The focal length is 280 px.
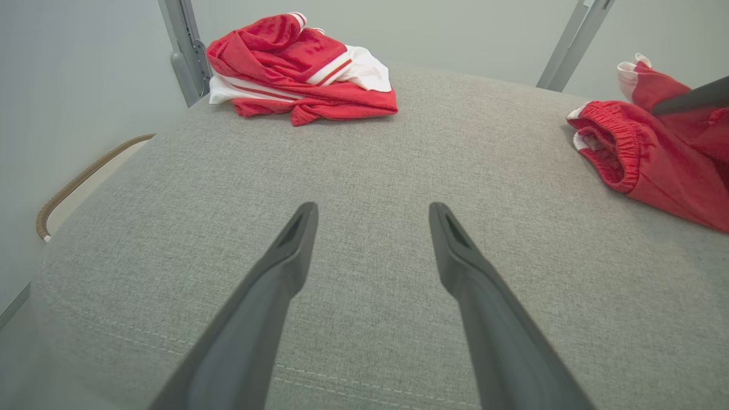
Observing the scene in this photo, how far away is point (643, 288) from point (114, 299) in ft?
1.255

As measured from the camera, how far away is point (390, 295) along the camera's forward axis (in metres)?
0.190

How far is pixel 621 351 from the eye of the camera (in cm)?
17.8

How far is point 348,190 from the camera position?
0.790 ft

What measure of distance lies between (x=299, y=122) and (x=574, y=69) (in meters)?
0.770

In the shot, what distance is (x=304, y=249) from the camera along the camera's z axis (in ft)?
0.279

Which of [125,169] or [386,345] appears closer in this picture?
[386,345]

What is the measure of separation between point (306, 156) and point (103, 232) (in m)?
0.170

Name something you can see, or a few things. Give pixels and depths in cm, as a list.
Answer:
- garment (655, 170): 23.1 cm

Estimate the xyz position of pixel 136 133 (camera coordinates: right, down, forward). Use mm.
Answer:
(-517, -142, 616)

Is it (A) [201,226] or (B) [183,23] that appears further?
(B) [183,23]

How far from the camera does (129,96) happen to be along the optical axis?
0.584 meters

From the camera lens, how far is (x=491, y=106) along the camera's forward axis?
1.181 feet

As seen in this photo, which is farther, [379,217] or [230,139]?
[230,139]

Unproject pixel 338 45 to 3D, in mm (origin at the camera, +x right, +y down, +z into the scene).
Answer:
(-28, -164, 301)

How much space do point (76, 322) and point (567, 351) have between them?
0.336 metres

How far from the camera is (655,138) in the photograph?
23.8 centimetres

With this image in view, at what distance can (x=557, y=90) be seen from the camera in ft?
2.413
